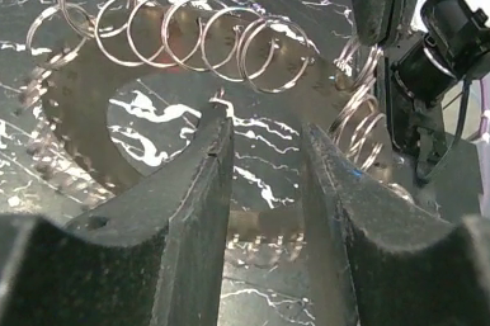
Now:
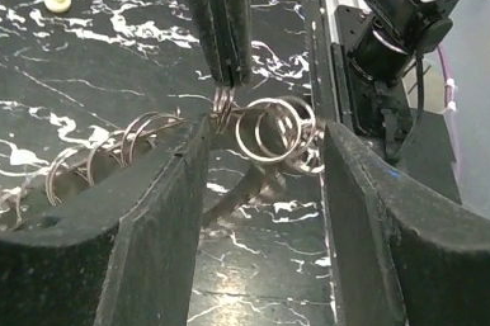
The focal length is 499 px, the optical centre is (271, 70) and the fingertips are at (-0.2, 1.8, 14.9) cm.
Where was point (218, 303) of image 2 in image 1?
[236, 290]
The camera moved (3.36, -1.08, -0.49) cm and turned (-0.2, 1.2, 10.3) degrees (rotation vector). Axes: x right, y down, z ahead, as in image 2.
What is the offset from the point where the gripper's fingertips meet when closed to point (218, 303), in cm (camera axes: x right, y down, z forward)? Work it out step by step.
Match in image 1: (236, 290)
Lens distortion: small
Corrected for the turn = (236, 290) rotated by (0.2, -1.2, -10.3) degrees = (265, 292)
Parallax in x = 265 - 218 = 47 px
Pixels from centre = 265 - 271 = -6 px
Depth = (focal length * move right - pixels from centre * move ahead) / parallax = (499 * 3.36 - (-6) * (-0.49)) / 47 = (1676.64 - 2.94) / 47 = 1673.7 / 47 = 35.6 cm
Right of the camera ~ -3.8 cm
Down from the camera ~ 16.9 cm
From the fingertips = (right, down, depth) - fingertips = (-3.8, 16.9, 35.6) - (-0.2, 1.8, 14.9) = (-3.6, 15.1, 20.7) cm
Between the fingers? no
